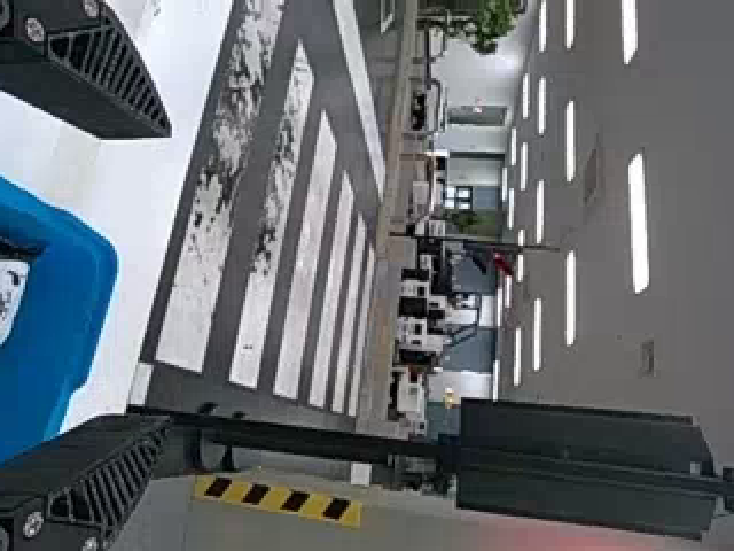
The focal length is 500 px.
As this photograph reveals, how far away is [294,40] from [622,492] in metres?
3.015

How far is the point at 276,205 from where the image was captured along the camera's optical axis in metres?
3.088

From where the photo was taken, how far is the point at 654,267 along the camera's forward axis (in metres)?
4.141

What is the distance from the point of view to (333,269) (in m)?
4.669

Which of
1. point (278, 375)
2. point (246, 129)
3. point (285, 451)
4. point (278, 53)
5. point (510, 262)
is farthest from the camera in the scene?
point (510, 262)

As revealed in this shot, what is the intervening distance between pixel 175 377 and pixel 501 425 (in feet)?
4.371

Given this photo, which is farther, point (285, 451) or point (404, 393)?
point (404, 393)

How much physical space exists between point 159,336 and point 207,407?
604 mm

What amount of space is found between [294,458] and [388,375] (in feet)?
12.658

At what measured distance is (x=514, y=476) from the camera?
1.507 meters

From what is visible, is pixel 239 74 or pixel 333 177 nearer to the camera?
pixel 239 74

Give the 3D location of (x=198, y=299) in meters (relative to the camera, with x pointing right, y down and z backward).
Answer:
(-0.760, 0.109, -2.219)

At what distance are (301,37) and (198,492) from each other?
2828 millimetres

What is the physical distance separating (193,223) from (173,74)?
1.597 metres

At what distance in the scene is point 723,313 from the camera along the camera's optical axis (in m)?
3.038

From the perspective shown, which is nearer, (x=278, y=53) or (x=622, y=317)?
(x=278, y=53)

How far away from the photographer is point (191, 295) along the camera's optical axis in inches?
84.87

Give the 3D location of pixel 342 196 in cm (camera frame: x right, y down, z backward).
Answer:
(-23.5, -76.2, -479.1)

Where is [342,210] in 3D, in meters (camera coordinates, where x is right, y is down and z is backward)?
(-0.237, -0.635, -4.835)

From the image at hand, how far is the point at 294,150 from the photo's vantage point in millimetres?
3338

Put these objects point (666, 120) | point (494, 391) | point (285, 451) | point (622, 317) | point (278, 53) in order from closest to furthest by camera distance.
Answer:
1. point (285, 451)
2. point (278, 53)
3. point (666, 120)
4. point (622, 317)
5. point (494, 391)

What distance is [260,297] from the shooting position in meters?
2.945

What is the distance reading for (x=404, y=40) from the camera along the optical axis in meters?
8.035
